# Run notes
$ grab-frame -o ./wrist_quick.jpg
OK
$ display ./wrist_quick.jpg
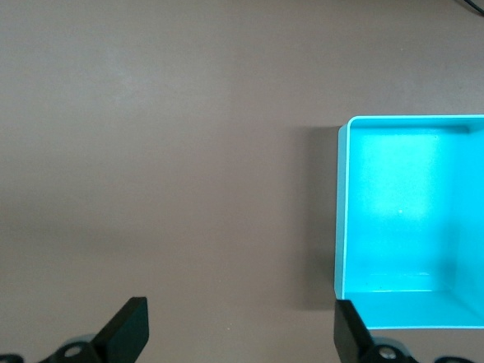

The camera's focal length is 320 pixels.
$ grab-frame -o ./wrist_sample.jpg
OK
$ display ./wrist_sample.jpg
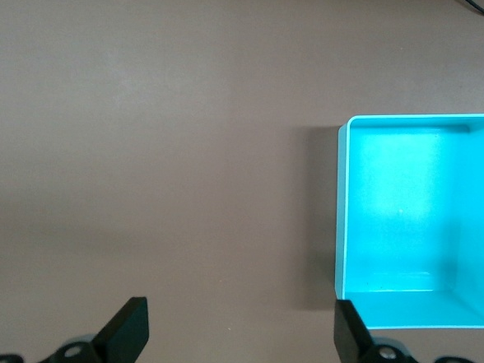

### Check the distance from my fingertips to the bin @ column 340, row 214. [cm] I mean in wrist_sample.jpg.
36.3 cm.

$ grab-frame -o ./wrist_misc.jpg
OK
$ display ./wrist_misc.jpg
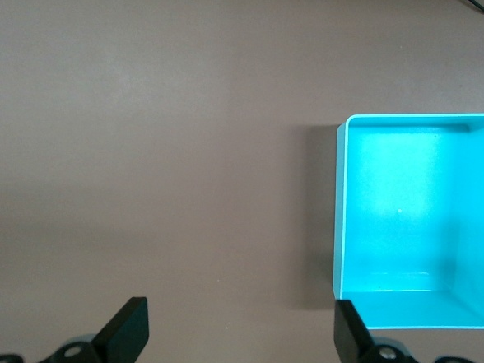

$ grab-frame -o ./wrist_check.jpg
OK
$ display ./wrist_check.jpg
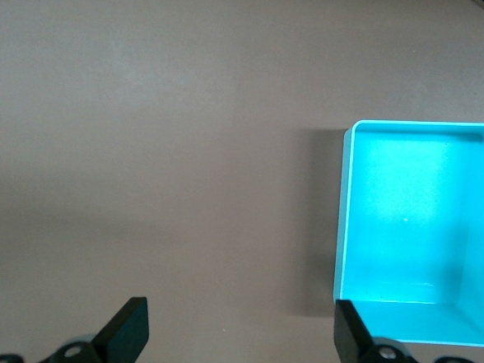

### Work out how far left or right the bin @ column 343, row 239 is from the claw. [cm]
Right: 12.8 cm.

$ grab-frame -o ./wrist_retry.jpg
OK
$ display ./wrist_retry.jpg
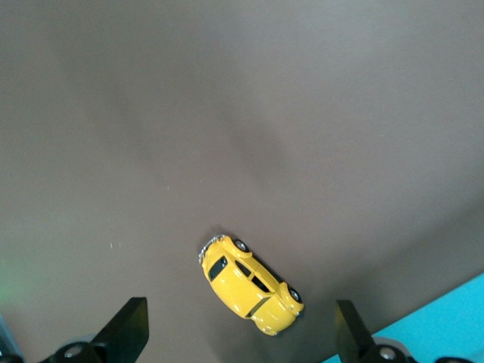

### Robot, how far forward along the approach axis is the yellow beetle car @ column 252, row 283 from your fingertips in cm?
11.2 cm.

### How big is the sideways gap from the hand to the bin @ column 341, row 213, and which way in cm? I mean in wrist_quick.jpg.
Right: 13.3 cm.

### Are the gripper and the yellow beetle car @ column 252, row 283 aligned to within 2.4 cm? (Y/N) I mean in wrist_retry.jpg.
N.

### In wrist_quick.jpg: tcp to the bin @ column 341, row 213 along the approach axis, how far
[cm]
32.9 cm.

